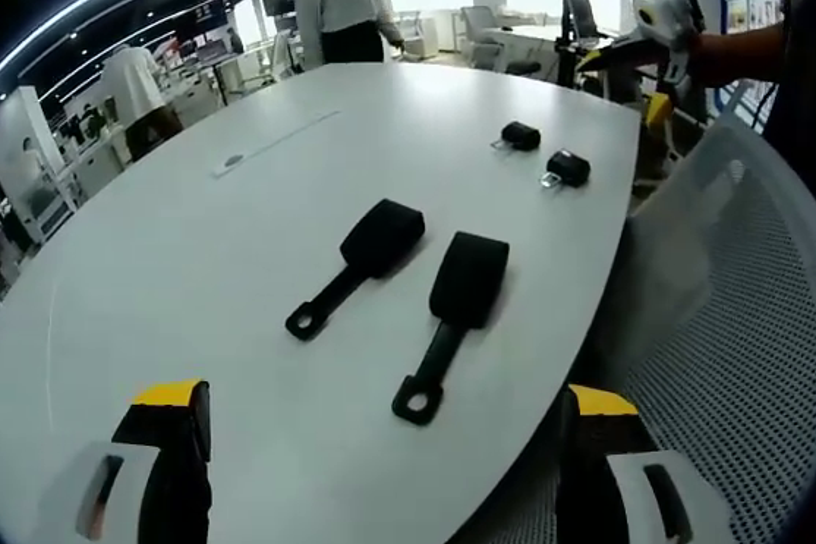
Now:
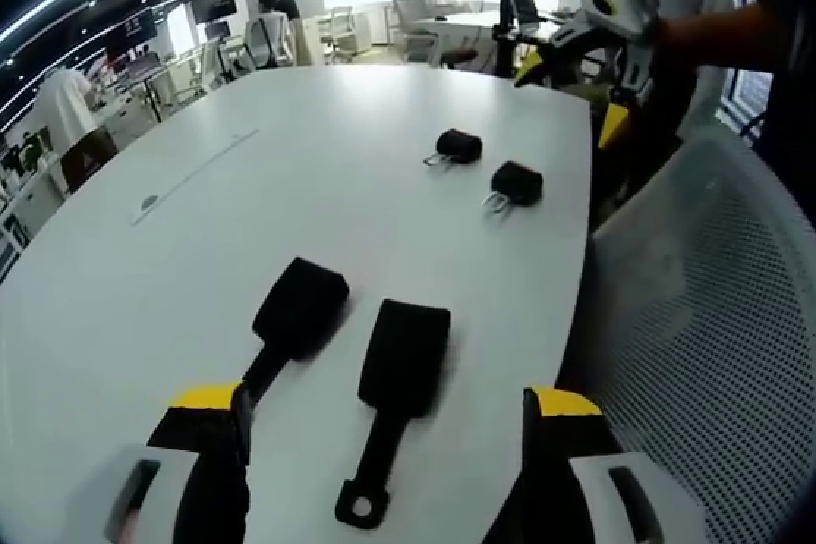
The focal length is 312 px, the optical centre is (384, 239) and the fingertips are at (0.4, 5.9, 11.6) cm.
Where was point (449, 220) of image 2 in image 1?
[508, 193]
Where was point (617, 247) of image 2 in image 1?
[648, 224]
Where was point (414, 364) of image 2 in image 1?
[477, 281]
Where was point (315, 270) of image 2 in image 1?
[399, 208]
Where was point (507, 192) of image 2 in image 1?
[560, 173]
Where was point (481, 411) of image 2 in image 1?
[528, 333]
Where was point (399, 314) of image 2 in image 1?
[467, 244]
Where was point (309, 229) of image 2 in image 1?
[387, 189]
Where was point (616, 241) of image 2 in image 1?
[647, 219]
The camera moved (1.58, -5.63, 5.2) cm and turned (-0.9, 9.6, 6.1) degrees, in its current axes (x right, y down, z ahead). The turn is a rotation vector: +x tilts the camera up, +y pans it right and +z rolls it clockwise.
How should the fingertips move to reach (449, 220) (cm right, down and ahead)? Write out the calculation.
Same point in image 1: (508, 193)
Lens distortion: too large to triangulate
Depth ~ 31.0 cm
Right of the camera = (x - centre x) * depth / focal length = (449 - 384) * 31.0 / 312 = 6.5 cm
Down from the camera = (y - centre y) * depth / focal length = (220 - 239) * 31.0 / 312 = -1.9 cm
From the fingertips = (right, down, depth) - fingertips = (6.5, -1.9, 31.0) - (0.4, 5.9, 11.6) = (6.1, -7.8, 19.4) cm
Would the fingertips close on that exact spot? no
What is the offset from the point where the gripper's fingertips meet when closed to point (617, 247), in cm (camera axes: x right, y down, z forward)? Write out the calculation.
Same point in image 1: (648, 224)
Lens distortion: too large to triangulate
Depth ~ 23.1 cm
Right of the camera ~ 21.7 cm
Down from the camera ~ 0.7 cm
From the fingertips = (right, down, depth) - fingertips = (21.7, 0.7, 23.1) - (0.4, 5.9, 11.6) = (21.3, -5.2, 11.5) cm
Would the fingertips close on that exact spot? no
